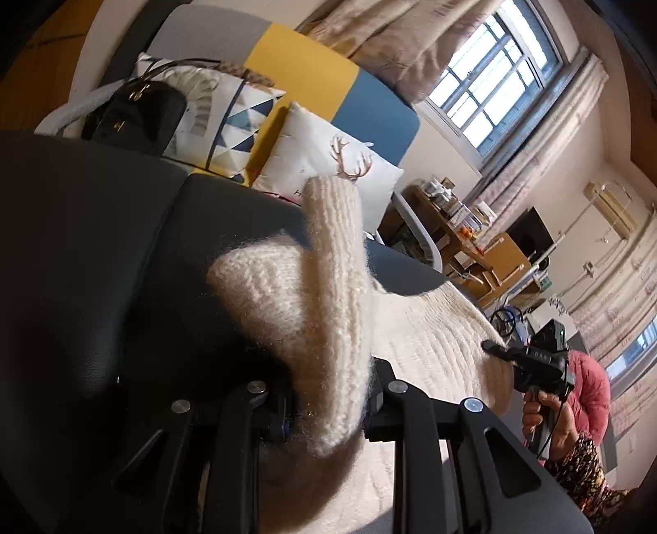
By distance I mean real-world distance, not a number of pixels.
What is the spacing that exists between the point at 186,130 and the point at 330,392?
0.746 meters

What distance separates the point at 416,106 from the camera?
1029 mm

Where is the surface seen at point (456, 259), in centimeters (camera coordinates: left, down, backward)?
(-81.6, -8.6, -140.1)

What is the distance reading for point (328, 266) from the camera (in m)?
0.111

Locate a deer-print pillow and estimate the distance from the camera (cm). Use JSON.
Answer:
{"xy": [328, 164], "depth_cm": 74.5}

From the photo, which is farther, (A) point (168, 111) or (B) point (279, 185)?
(B) point (279, 185)

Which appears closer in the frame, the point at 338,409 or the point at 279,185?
the point at 338,409

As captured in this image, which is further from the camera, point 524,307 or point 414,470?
point 524,307

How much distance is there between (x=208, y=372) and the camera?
17.8cm

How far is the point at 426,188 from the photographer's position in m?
1.308

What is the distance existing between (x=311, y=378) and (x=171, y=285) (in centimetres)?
18.5

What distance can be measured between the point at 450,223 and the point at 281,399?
53.10 inches

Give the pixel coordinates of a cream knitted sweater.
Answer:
(415, 329)

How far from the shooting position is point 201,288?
226mm

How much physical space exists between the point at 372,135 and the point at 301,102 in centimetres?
30.8

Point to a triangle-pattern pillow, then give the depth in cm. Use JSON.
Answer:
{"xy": [230, 116], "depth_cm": 56.4}

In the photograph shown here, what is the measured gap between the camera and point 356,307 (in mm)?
103

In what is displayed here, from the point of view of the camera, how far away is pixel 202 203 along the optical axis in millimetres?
299

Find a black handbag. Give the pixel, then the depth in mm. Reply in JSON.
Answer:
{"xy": [136, 116], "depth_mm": 403}

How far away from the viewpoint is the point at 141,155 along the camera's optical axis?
282mm

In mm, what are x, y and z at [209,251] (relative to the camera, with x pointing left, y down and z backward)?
(127, -25, -259)
